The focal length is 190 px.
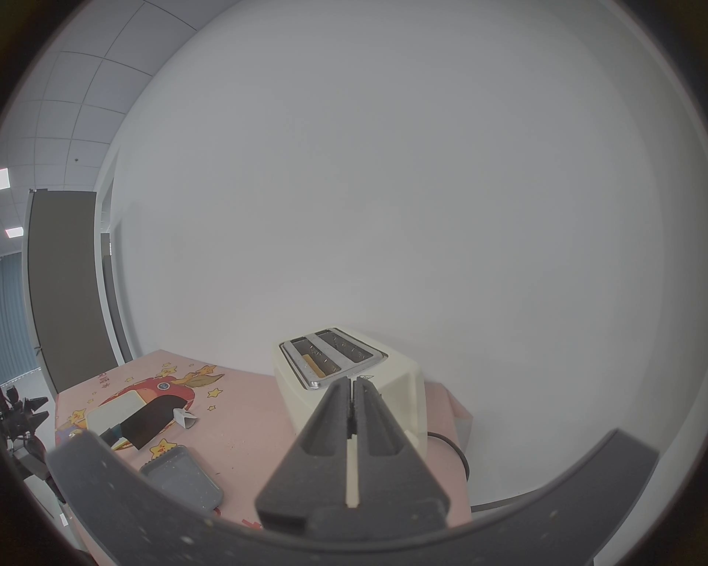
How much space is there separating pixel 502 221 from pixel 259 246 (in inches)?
19.46

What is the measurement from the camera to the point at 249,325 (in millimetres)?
440

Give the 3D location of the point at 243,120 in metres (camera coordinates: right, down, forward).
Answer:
(-0.288, -0.425, 0.361)

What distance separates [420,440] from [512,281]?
301 mm

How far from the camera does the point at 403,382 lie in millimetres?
162

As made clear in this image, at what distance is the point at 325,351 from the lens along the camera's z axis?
23.3 cm

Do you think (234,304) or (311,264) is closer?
(311,264)

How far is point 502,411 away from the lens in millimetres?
312

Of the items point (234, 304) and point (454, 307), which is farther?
point (234, 304)

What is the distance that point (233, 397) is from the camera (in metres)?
0.36

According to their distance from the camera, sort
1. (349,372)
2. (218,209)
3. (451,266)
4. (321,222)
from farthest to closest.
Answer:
(218,209), (321,222), (451,266), (349,372)

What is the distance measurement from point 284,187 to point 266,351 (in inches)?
15.30

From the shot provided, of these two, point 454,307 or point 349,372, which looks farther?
point 454,307

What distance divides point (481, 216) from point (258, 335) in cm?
54.4

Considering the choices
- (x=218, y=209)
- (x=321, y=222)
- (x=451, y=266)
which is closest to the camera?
(x=451, y=266)

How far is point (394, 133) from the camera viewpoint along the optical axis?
0.989ft

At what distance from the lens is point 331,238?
35.9cm

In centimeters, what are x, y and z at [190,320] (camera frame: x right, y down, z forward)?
(-55.2, 12.8, 51.8)

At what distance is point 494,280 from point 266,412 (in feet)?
1.63

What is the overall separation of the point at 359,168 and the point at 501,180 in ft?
0.87

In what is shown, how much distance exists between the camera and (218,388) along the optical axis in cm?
38.9

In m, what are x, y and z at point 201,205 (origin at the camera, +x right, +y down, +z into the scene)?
(-0.443, -0.223, 0.440)

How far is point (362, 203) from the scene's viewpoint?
336 mm
